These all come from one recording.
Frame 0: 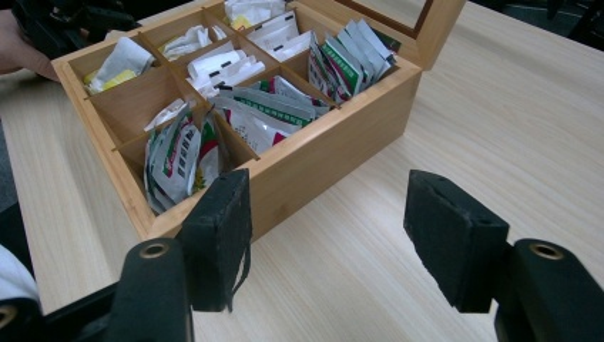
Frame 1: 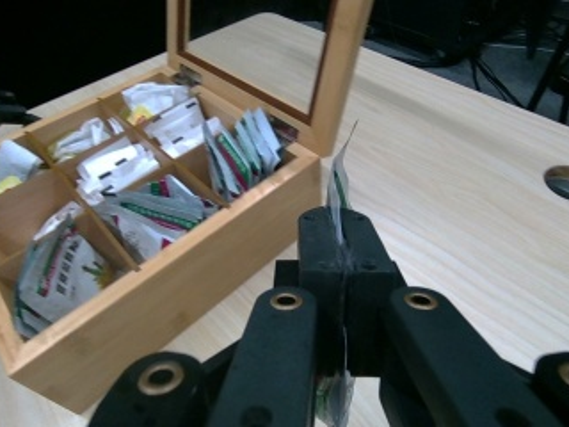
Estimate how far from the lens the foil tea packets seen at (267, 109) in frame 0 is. 226 mm
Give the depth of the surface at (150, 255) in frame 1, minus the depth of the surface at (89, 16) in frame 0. -71 mm
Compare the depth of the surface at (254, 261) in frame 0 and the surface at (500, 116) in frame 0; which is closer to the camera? the surface at (254, 261) in frame 0
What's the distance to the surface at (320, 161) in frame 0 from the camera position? 230 mm
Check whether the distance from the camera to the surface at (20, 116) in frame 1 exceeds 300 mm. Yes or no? yes
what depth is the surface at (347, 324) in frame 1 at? 81 mm
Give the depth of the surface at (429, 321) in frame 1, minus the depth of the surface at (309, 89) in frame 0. -170 mm
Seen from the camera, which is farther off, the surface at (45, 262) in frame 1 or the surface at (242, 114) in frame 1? the surface at (242, 114) in frame 1
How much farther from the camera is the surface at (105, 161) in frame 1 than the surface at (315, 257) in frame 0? 97 mm
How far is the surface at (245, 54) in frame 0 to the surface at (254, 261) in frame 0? 189 mm
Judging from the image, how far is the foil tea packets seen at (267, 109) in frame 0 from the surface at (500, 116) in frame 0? 242 mm
